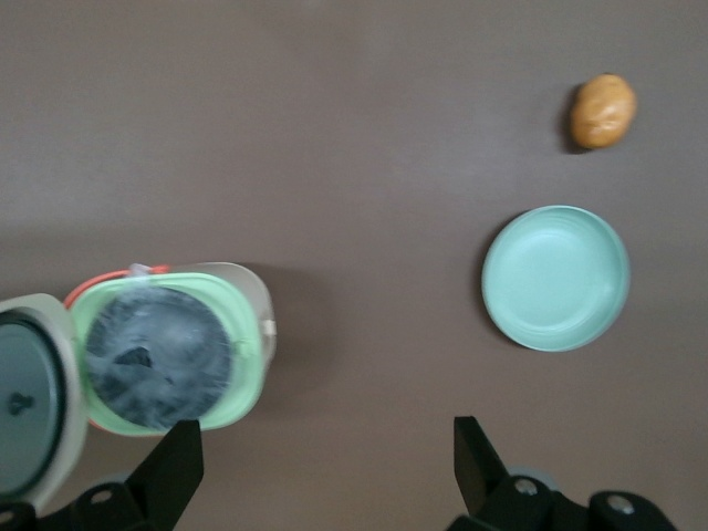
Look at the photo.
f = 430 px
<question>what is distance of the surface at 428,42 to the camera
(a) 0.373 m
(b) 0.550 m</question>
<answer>b</answer>
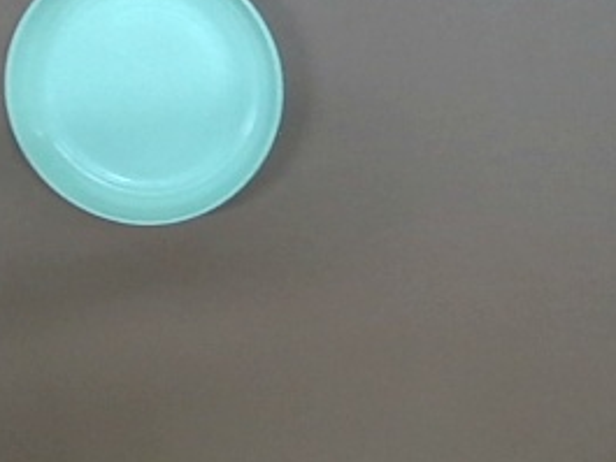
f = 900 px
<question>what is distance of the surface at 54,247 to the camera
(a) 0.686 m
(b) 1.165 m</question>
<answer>a</answer>
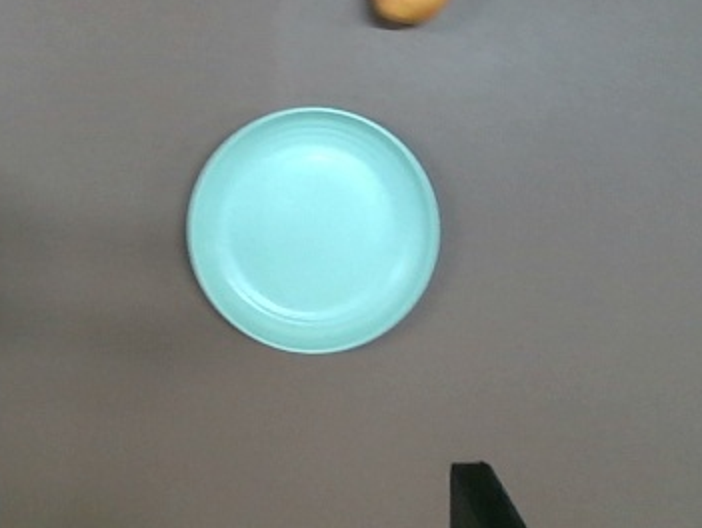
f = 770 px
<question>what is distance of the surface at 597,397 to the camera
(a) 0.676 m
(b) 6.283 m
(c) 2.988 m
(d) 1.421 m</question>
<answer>a</answer>
